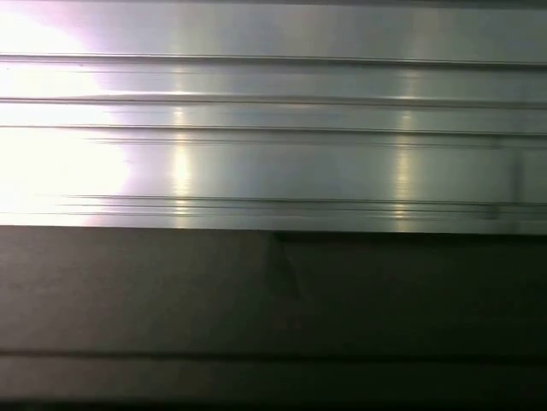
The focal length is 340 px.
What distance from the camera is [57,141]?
204 millimetres

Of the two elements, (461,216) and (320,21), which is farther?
(461,216)

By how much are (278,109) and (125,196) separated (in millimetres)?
108

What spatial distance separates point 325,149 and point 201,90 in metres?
0.08

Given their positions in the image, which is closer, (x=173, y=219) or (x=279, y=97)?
(x=279, y=97)

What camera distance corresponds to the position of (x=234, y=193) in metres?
0.21

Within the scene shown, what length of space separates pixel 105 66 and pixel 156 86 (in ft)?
0.10

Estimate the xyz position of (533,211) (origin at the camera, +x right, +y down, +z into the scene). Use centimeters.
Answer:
(16.8, 0.0, 21.5)

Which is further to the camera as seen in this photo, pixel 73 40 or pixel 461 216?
pixel 461 216

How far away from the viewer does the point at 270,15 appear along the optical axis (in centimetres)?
19.1

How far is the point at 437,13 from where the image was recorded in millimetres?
190

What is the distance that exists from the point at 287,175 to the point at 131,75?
4.23 inches

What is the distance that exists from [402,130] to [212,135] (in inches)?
4.35

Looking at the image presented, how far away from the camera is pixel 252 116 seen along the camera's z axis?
0.20 metres

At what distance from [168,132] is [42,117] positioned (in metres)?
0.08

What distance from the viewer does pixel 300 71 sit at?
0.631 feet

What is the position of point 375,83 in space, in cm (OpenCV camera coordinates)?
(5.9, -7.3, 19.3)

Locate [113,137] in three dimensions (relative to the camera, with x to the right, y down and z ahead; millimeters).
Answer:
(-95, -44, 202)

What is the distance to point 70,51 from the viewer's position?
0.630ft

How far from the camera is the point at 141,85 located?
193mm

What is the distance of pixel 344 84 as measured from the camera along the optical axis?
0.19m
